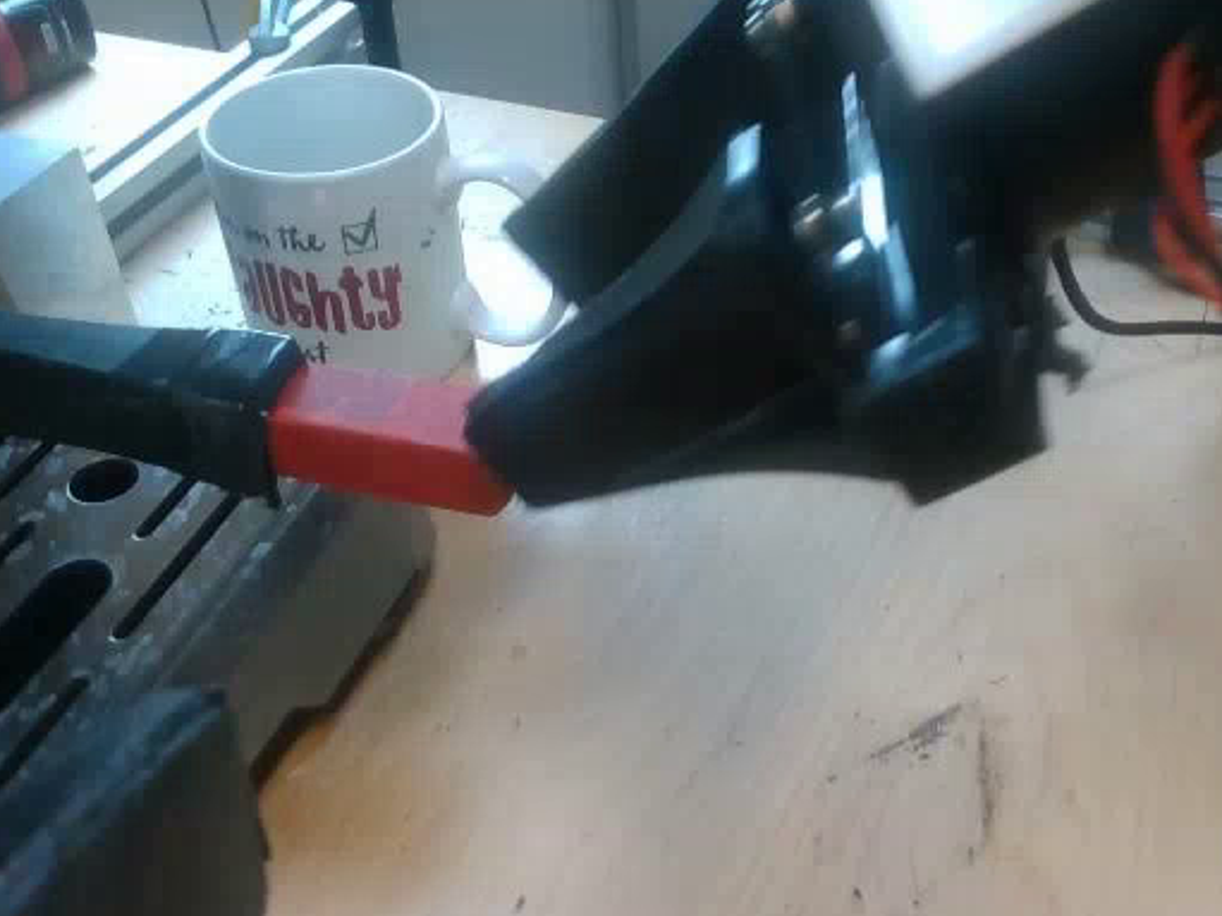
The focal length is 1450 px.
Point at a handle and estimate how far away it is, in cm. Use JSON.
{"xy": [106, 383], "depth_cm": 28.3}
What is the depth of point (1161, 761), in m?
0.399
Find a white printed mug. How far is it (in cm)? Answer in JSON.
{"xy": [345, 216], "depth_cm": 47.1}
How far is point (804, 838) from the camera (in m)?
0.381
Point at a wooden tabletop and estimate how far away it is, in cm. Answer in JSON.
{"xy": [871, 646], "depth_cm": 43.2}
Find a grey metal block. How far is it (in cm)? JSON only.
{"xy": [10, 216], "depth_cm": 47.7}
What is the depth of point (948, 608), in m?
0.444
